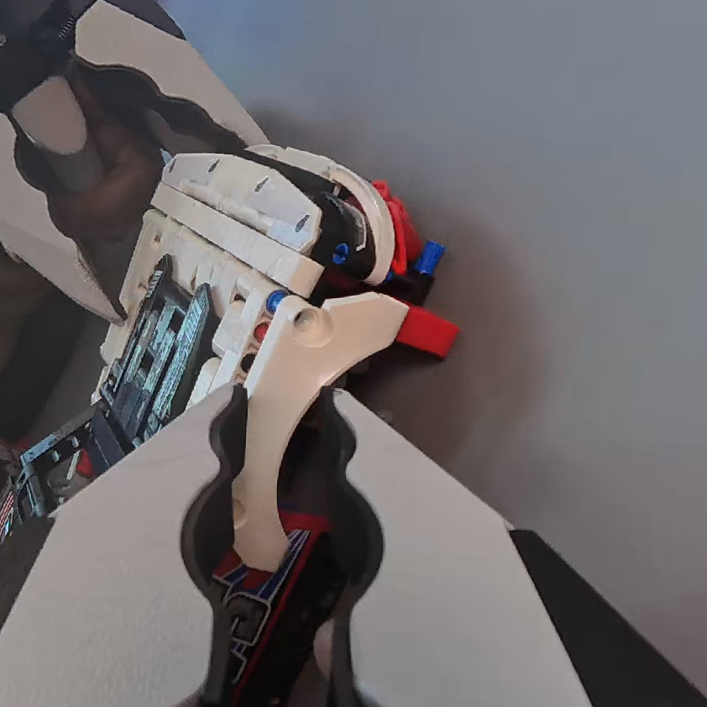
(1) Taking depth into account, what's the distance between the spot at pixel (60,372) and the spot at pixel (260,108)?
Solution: Roughly 25 cm.
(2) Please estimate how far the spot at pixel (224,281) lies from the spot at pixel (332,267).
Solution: Roughly 3 cm.
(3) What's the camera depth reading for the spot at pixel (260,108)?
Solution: Roughly 29 cm.
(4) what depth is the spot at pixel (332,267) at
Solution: Roughly 17 cm.
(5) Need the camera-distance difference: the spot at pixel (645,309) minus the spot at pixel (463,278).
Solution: Roughly -4 cm.
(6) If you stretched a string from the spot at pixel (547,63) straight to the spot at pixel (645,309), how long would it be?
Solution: Roughly 7 cm.
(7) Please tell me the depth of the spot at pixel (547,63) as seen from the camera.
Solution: Roughly 18 cm.
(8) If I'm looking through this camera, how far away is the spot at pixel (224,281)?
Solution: Roughly 18 cm.
